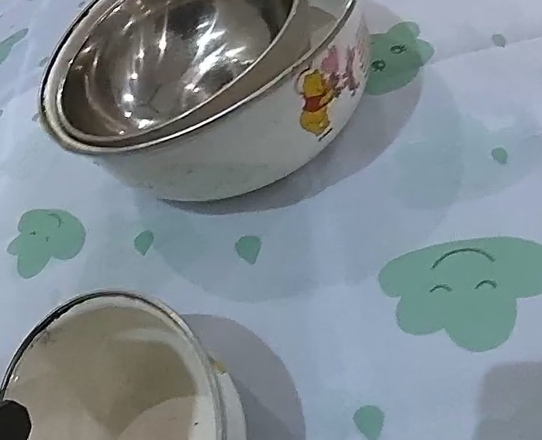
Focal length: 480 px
From the lens, the steel bowl seen at [174, 50] is about 9.2 inches away.
The steel bowl seen at [174, 50] lies at a distance from the small white enamel bowl seen at [112, 399] of about 6.8 inches.
The distance from the camera to the small white enamel bowl seen at [112, 399] comes out to 6.7 inches.
Of the two, point [268, 252] and point [425, 336], the farther is point [268, 252].
The distance from the camera to point [18, 359] comes out to 6.4 inches.
